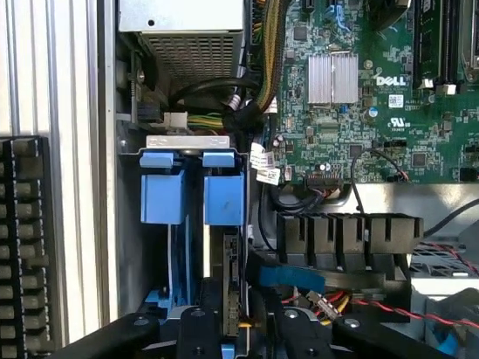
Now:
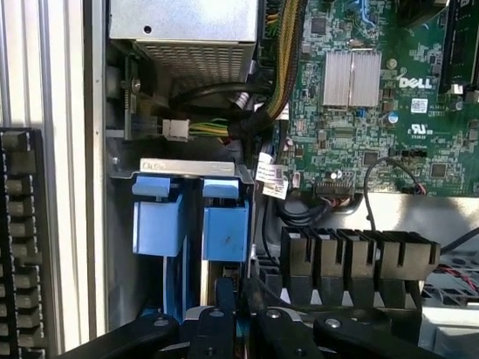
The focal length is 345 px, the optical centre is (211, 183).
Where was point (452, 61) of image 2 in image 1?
[421, 60]
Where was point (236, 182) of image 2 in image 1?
[231, 153]
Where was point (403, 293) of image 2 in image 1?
[393, 266]
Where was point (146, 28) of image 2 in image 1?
[149, 21]
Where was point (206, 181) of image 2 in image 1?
[205, 154]
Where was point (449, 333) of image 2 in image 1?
[438, 299]
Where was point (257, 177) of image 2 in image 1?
[251, 164]
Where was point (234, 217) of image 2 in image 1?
[231, 183]
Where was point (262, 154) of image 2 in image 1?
[254, 144]
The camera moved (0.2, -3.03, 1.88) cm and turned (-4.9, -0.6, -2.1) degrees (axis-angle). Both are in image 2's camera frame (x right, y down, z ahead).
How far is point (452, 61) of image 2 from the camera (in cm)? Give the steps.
Same point in image 1: (421, 60)
Lens distortion: small
Corrected for the turn = (421, 60) rotated by (4.9, 0.6, 2.1) degrees = (438, 33)
Disparity in y = 33 - 61 = -28 px
Pixels from centre = 33 - 183 = -150 px
Depth = (focal length · move down - pixels from centre · move ahead) / disparity = (345 · (-3.03) - (-150) · 1.88) / (-28) = (-1045.35 - (-282)) / (-28) = -763.35 / (-28) = 27.3 cm
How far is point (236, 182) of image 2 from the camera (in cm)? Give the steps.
Same point in image 1: (231, 153)
Lens distortion: small
Corrected for the turn = (231, 153) rotated by (4.9, 0.6, 2.1) degrees = (237, 124)
Disparity in y = 124 - 182 = -58 px
Pixels from centre = 124 - 183 = -59 px
Depth = (focal length · move down - pixels from centre · move ahead) / disparity = (345 · (-3.03) - (-59) · 1.88) / (-58) = (-1045.35 - (-110.92)) / (-58) = -934.43 / (-58) = 16.1 cm
